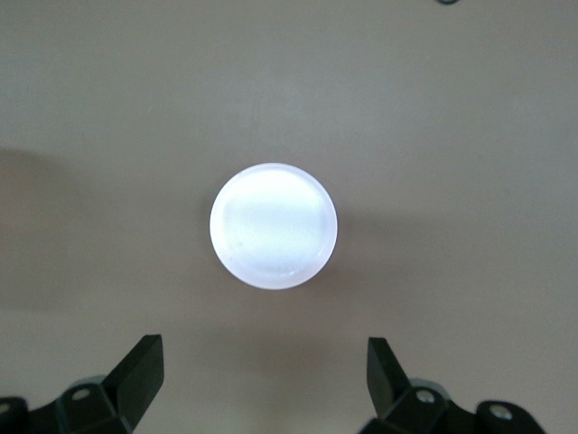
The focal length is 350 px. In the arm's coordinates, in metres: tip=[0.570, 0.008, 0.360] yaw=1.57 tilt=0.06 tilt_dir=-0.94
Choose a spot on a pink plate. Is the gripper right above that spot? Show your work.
Pink plate: pixel (274, 226)
Going straight down, the gripper lands at: (292, 222)
Error right in the image ≈ -0.028 m
Error up in the image ≈ -0.006 m
Image right, in the arm's axes = (cos(yaw), sin(yaw)) = (cos(1.57), sin(1.57)) = (0.001, 1.000)
Image up, in the arm's axes = (-sin(yaw), cos(yaw)) = (-1.000, 0.001)
Move = error right × image right + error up × image up = -0.028 × (0.001, 1.000) + (-0.006) × (-1.000, 0.001) = (0.006, -0.028) m
Target = tip + move = (0.570, 0.008) + (0.006, -0.028) = (0.576, -0.020) m
Length of the move = √(0.006² + (-0.028)²) = 0.029 m
Lined up (within 0.02 m)? 0.029 ≥ 0.02, so no
